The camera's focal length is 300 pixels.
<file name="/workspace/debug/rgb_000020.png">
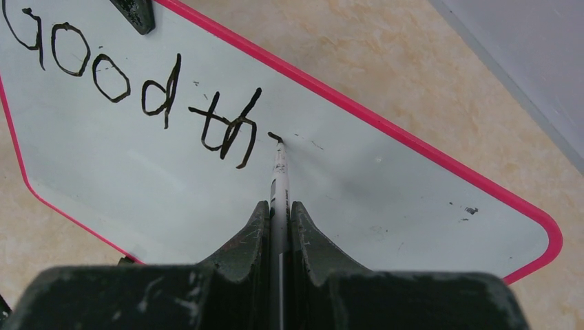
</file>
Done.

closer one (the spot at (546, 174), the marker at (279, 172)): marker at (279, 172)
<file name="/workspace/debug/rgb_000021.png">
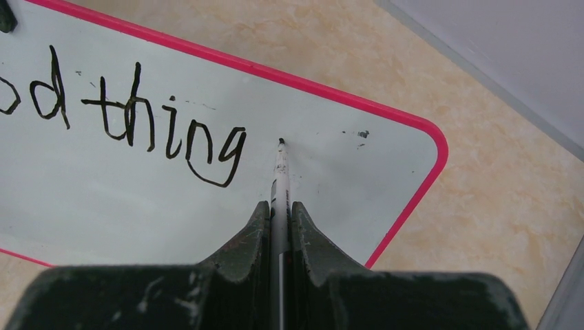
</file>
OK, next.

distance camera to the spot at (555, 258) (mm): 430
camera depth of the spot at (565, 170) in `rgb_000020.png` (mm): 436
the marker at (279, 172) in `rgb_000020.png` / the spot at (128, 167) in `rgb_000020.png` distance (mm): 166
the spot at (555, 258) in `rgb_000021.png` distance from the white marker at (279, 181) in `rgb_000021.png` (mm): 495
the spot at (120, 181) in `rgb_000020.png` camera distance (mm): 273
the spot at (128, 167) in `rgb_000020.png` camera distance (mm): 257
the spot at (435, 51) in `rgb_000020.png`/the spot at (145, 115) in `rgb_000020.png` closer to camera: spot at (145, 115) in `rgb_000020.png`
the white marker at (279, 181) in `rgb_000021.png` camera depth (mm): 154
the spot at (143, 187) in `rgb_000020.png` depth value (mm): 265
